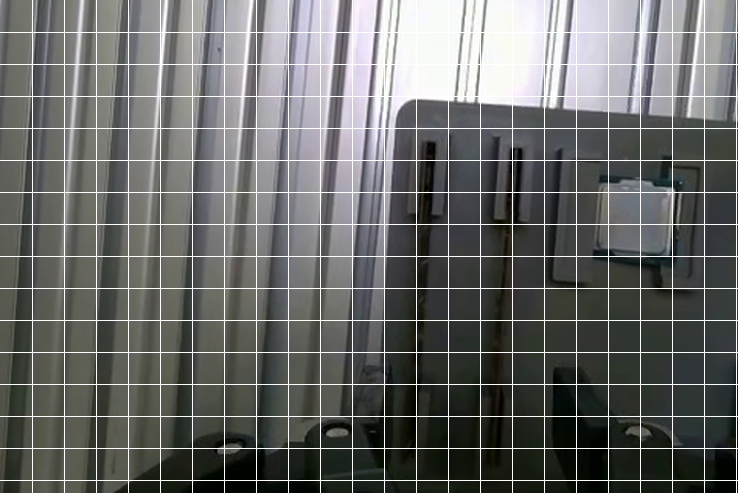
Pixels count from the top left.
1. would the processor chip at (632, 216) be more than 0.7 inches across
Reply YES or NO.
YES
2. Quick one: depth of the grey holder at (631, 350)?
10.8 inches
